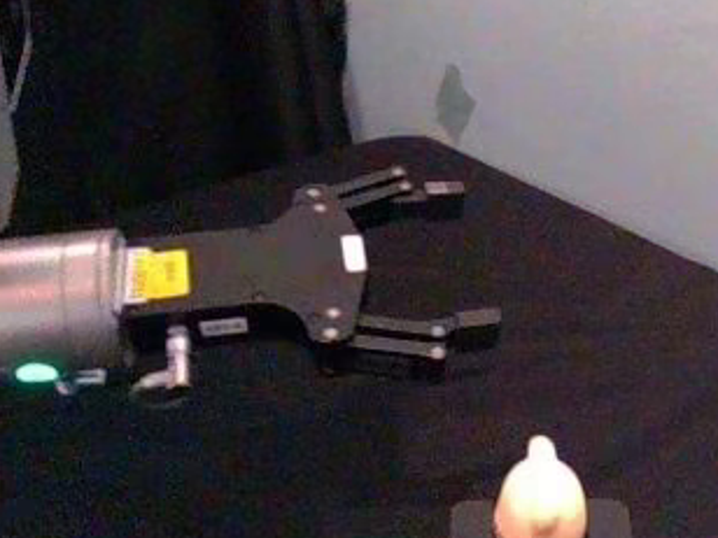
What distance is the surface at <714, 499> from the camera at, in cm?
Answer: 40.4 cm.
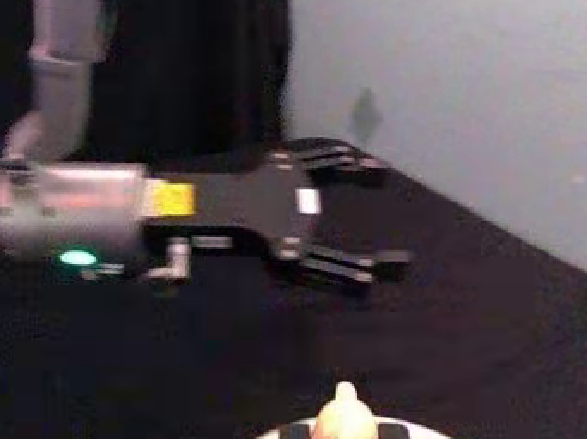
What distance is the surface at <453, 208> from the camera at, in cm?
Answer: 69.5 cm.
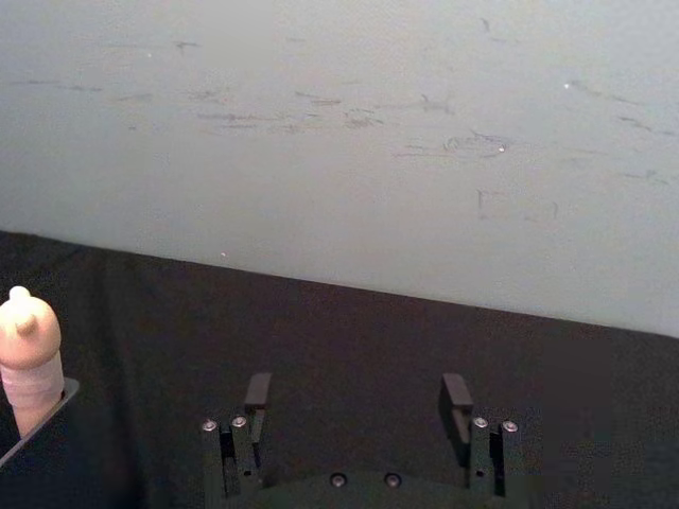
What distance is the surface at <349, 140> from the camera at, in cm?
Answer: 36.6 cm.
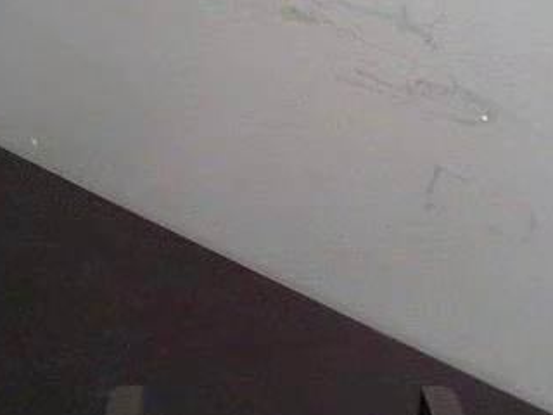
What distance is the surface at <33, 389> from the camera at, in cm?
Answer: 29.8 cm.
